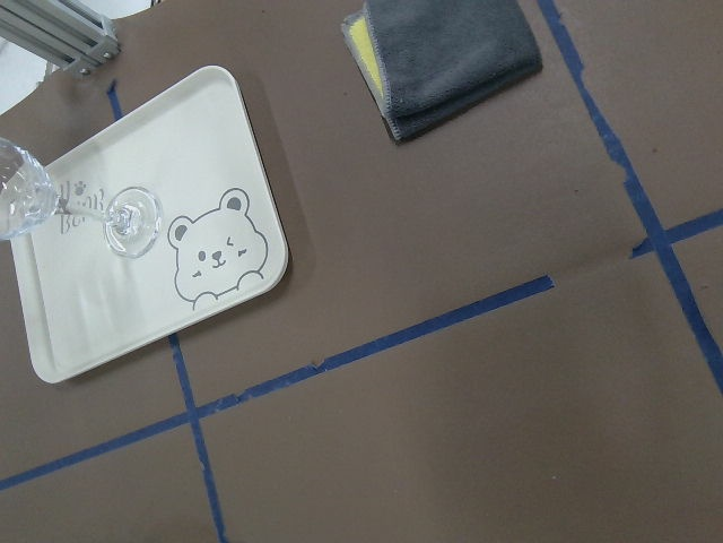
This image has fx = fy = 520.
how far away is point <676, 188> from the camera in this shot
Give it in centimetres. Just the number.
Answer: 34.2
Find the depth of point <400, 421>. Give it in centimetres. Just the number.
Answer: 39.4
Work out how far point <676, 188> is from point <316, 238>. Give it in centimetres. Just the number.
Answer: 26.3
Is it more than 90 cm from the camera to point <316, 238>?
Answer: no
